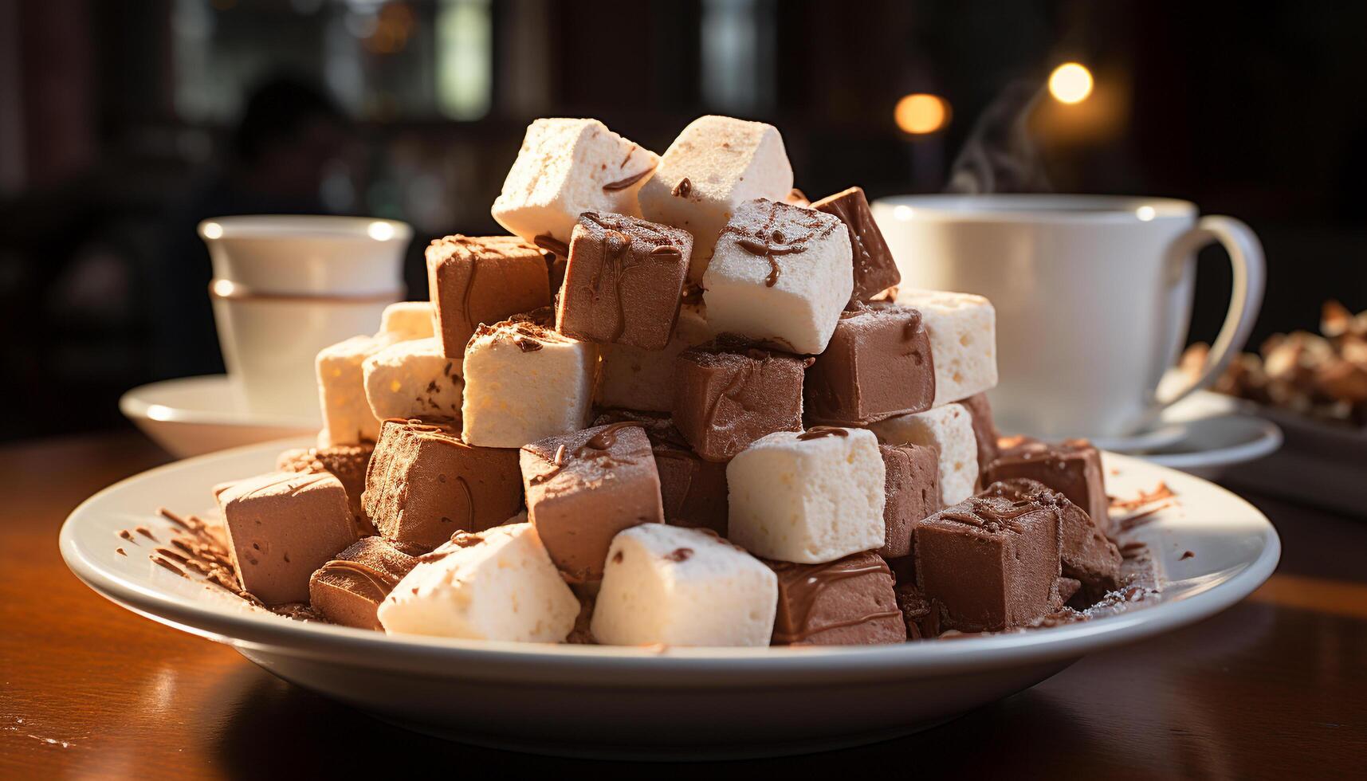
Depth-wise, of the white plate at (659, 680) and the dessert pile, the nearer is the white plate.
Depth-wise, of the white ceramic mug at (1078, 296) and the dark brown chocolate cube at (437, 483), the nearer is the dark brown chocolate cube.
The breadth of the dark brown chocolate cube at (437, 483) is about 3.3 centimeters.
